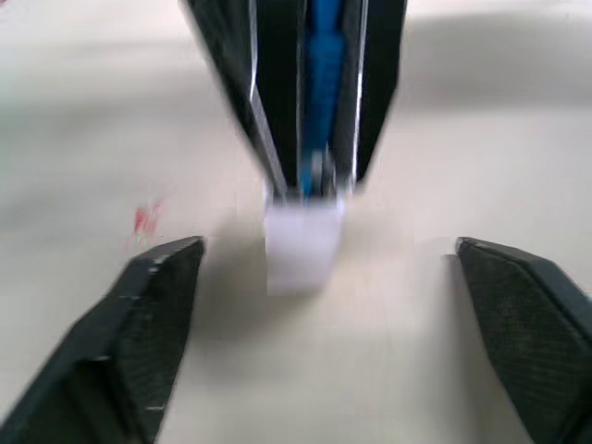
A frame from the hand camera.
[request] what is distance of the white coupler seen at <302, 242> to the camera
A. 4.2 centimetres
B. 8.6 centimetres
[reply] B
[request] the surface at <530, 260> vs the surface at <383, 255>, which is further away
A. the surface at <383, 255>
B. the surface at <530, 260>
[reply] A
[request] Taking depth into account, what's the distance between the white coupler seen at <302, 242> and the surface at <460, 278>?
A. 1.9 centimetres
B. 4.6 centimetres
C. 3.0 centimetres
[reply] B
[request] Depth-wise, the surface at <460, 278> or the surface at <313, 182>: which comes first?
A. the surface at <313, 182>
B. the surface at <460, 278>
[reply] A
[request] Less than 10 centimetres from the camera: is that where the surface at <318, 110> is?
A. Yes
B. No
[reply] A
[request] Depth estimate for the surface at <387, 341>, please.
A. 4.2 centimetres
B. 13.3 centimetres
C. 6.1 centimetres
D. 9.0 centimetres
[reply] D
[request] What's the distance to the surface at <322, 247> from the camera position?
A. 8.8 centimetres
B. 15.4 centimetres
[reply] A
